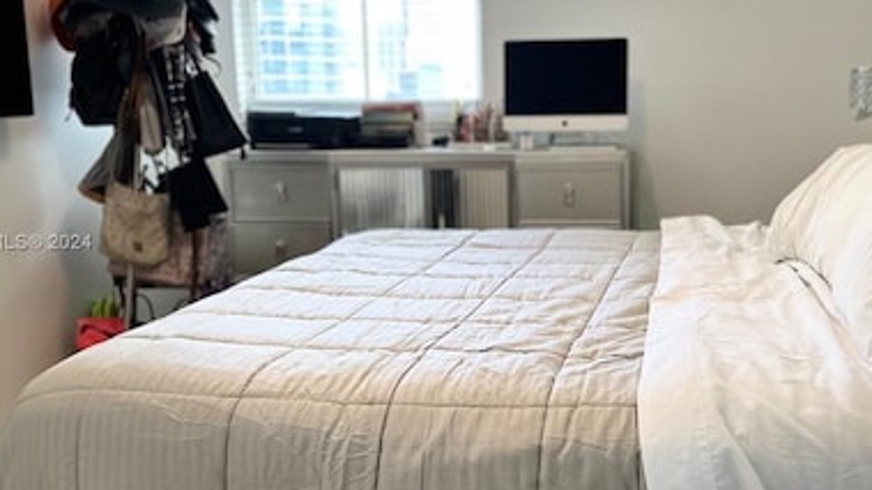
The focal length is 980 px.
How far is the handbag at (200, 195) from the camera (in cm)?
355.9
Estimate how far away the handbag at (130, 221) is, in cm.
351.4
